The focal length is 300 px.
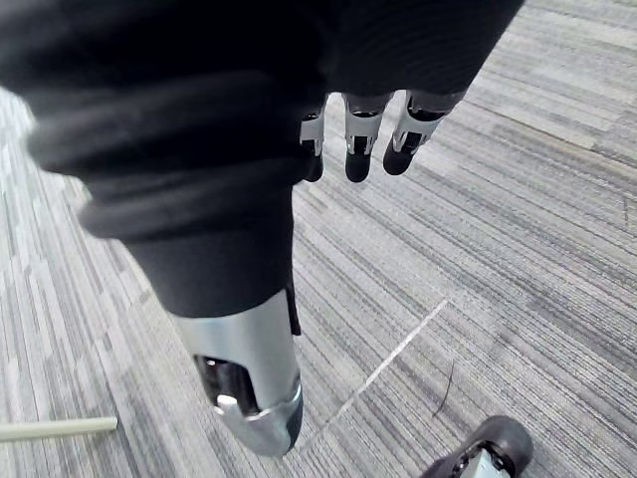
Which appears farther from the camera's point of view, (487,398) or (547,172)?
(547,172)

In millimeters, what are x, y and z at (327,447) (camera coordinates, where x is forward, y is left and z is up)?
(438, -26, -291)

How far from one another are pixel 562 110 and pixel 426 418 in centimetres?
56.6

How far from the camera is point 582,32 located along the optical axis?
57.6 centimetres

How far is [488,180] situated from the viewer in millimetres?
526

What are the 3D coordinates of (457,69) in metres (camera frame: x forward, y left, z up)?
(0.078, -0.038, 0.046)

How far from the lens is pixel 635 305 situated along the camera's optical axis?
0.378 m

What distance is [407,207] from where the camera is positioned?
566mm

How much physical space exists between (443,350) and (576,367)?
0.156 metres

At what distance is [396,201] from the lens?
580mm

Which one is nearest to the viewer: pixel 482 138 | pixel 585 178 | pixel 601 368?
pixel 601 368

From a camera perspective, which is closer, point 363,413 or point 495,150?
point 363,413

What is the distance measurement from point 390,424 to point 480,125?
54.8 cm

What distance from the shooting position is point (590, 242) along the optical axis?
429 mm

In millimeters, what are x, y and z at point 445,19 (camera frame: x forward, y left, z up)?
(60, -27, 46)

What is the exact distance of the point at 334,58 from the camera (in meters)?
0.062

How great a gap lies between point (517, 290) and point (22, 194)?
5.513ft

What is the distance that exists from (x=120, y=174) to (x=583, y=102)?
728mm

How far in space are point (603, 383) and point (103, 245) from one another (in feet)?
3.646

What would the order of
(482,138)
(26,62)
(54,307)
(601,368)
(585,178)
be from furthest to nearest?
(54,307) → (482,138) → (585,178) → (601,368) → (26,62)

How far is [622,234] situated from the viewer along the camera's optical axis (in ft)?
1.367

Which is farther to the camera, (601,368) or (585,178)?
(585,178)

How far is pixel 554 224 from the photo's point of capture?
1.499ft
